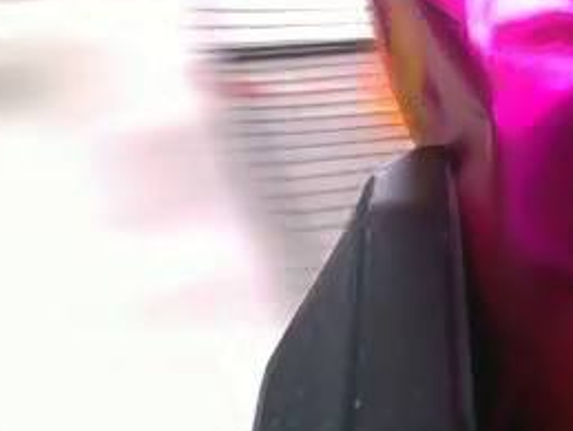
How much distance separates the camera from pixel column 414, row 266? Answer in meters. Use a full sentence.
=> The depth of pixel column 414, row 266 is 0.066 m.
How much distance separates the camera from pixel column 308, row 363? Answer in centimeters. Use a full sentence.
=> From the viewpoint of this photo, pixel column 308, row 363 is 6.5 cm away.
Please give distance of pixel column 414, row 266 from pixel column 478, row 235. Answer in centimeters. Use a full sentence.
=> The estimated distance from pixel column 478, row 235 to pixel column 414, row 266 is 0.7 cm.
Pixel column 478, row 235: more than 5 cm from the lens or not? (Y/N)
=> Y
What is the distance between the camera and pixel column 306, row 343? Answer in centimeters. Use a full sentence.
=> From the viewpoint of this photo, pixel column 306, row 343 is 6.6 cm away.
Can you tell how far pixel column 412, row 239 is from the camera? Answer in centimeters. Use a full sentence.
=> The range from the camera to pixel column 412, row 239 is 6.8 cm.
